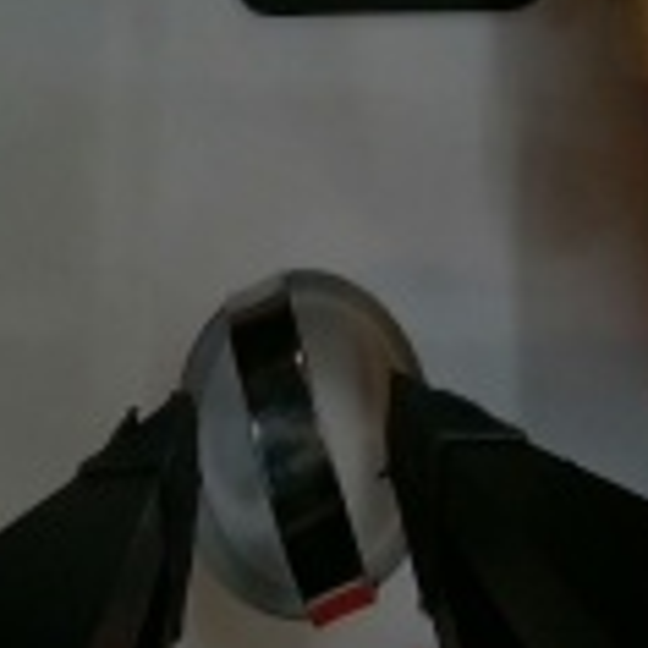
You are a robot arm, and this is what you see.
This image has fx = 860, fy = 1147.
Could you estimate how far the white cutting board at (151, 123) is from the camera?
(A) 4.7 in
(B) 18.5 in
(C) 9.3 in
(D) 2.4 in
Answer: (C)
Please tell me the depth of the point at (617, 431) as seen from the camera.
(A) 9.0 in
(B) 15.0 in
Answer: (A)
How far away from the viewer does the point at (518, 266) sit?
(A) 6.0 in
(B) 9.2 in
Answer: (B)
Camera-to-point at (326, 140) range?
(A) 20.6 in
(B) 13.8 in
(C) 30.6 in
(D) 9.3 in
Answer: (D)
